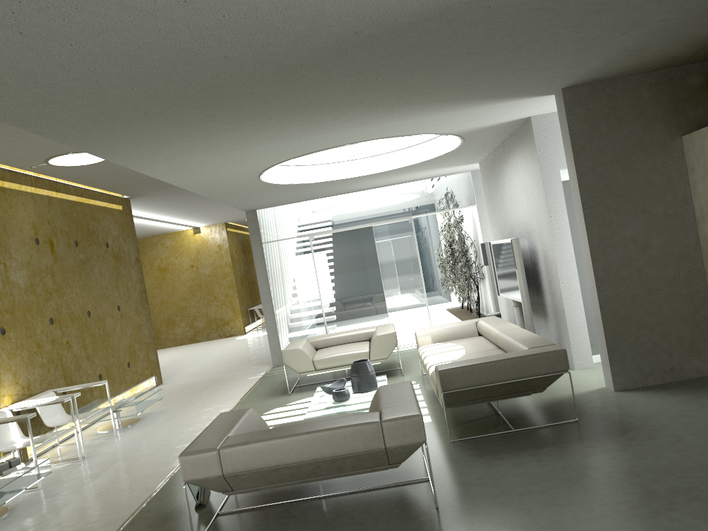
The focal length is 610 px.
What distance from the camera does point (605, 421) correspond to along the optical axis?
4.64 m

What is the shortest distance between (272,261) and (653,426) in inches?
284

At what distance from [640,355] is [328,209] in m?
6.15

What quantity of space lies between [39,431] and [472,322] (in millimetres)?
5113

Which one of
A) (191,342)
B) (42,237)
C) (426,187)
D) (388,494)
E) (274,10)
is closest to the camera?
(274,10)

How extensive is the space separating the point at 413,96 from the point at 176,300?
47.2ft

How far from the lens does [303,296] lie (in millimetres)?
10506

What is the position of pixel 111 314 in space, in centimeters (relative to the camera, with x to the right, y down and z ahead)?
(-367, 74, 928)

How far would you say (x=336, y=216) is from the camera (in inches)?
412

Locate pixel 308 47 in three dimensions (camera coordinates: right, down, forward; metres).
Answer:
(-0.25, -1.17, 3.29)

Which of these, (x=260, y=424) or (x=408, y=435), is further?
(x=260, y=424)

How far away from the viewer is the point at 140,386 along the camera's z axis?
996 cm

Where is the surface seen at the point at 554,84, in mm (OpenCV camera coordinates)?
(1697, -1527, 5179)

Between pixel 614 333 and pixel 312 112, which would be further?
pixel 614 333

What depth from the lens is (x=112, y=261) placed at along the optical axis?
964 cm

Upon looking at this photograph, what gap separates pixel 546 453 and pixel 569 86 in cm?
312

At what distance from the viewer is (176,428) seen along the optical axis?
7021mm

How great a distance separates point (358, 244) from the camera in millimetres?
10424

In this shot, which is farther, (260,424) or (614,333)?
(614,333)

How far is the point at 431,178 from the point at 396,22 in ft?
24.1

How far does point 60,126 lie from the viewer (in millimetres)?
3911

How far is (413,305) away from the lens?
10.4 m

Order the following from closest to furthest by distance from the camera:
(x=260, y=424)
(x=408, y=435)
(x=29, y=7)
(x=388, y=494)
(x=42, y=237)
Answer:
1. (x=29, y=7)
2. (x=408, y=435)
3. (x=388, y=494)
4. (x=260, y=424)
5. (x=42, y=237)
